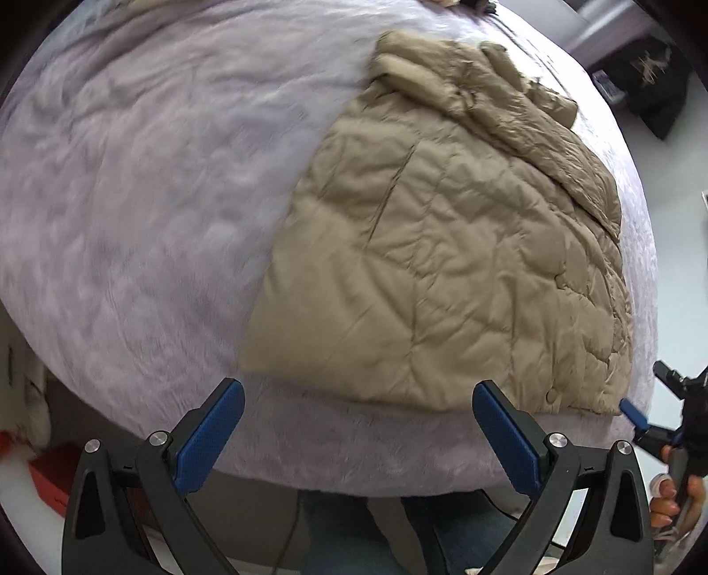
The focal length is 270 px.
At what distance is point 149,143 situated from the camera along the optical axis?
199 millimetres

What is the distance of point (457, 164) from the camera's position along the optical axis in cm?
23.9

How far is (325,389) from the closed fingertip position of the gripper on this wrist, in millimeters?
49

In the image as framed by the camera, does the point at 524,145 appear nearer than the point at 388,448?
No

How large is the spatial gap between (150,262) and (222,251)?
6.8cm

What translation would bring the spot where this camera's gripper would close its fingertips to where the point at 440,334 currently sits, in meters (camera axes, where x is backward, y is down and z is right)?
(-0.065, -0.010, 0.063)

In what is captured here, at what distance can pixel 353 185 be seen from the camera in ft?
0.681

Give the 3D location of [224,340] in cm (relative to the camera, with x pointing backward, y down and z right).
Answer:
(-18.5, 2.8, -9.8)

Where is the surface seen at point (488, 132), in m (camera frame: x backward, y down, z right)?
(-0.272, -0.218, 0.170)

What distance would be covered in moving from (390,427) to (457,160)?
0.260m

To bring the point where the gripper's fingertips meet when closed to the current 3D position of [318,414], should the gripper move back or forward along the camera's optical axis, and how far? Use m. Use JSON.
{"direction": "forward", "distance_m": 0.062}

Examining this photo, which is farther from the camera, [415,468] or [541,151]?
[541,151]

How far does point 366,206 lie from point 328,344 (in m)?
0.113

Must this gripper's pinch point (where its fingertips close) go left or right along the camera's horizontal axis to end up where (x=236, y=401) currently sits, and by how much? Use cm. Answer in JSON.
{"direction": "left", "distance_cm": 5.0}

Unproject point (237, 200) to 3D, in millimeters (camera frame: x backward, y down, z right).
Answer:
(-210, -88, -103)

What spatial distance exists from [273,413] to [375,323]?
100 mm

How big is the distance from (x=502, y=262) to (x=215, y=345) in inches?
9.97

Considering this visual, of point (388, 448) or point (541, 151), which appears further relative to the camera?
point (541, 151)

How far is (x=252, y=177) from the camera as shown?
217mm

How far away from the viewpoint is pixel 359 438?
197 millimetres

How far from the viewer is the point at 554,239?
24.2 centimetres

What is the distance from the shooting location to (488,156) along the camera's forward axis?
26.2 centimetres

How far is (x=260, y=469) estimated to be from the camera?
0.175m

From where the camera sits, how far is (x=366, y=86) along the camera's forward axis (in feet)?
0.887
